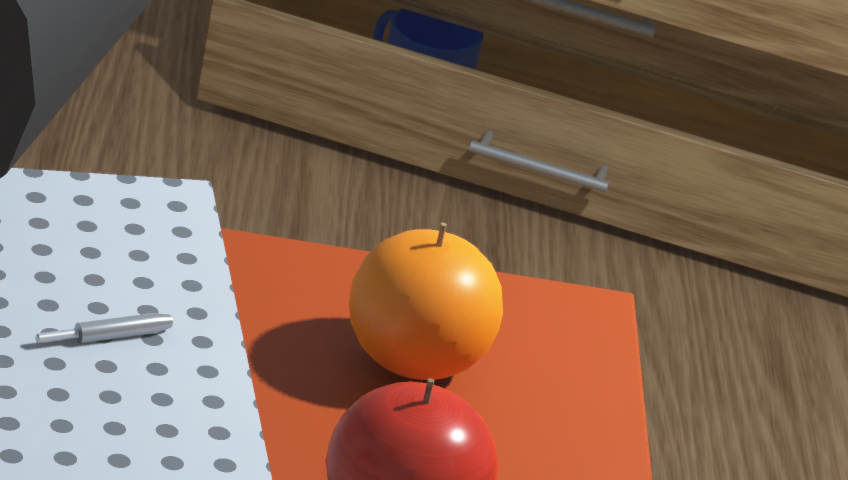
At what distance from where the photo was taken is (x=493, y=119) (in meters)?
2.702

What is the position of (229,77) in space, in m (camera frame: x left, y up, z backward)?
(0.182, 0.152, -2.757)

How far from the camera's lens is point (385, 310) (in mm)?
1183

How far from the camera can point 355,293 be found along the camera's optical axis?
1.198 metres

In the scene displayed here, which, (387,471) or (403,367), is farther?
(403,367)

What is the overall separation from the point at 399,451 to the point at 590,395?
166mm

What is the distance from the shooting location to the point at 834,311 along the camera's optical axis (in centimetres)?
269.7

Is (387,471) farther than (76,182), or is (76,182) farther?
(76,182)

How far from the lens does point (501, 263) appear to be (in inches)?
104.81

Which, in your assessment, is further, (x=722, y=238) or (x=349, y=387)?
(x=722, y=238)

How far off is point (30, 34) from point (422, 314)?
445 millimetres

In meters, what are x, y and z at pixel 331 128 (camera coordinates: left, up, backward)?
(0.086, 0.104, -2.753)

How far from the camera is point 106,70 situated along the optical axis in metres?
2.826

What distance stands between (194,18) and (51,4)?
2.190 meters

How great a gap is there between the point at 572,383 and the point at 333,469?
167mm

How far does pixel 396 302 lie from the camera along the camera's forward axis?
1.181 metres

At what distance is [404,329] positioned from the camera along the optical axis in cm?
118.1
